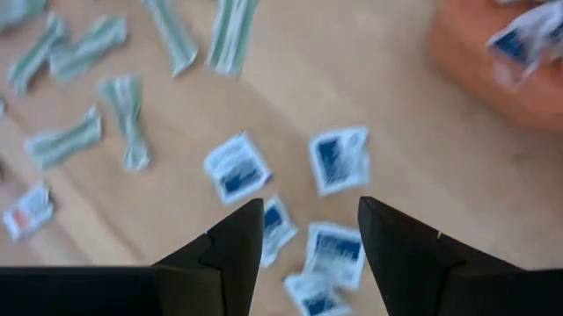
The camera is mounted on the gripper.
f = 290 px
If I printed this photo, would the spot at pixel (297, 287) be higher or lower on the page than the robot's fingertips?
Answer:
lower
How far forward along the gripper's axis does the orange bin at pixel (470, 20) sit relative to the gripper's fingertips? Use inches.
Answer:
5.3 inches
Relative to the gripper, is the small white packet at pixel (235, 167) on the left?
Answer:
yes
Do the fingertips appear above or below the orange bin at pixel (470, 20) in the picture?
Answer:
below
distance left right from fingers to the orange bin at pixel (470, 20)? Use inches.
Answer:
right by 5.0 inches
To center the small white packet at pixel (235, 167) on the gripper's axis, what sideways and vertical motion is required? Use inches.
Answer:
left by 2.0 inches / down by 1.5 inches
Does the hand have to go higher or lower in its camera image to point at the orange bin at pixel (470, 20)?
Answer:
up
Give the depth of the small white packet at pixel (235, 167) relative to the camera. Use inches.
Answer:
9.7 inches
